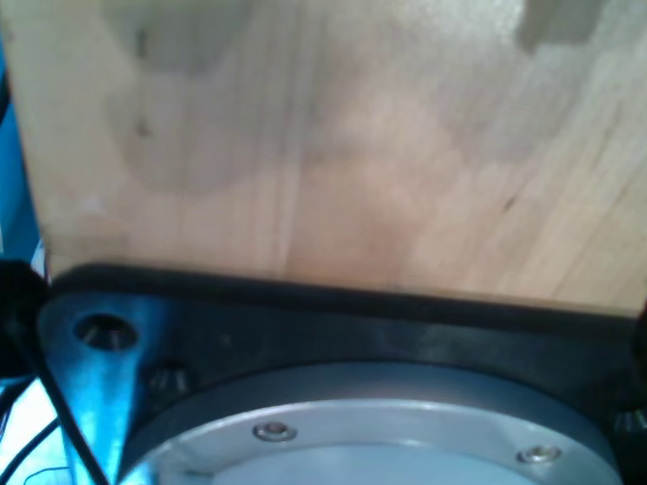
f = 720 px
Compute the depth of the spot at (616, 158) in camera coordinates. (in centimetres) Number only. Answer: 11.4
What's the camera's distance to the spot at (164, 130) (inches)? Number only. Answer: 4.3
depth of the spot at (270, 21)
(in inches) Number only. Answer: 3.8
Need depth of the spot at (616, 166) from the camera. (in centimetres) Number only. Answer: 11.5
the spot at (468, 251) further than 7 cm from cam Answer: yes
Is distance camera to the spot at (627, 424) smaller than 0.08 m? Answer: no
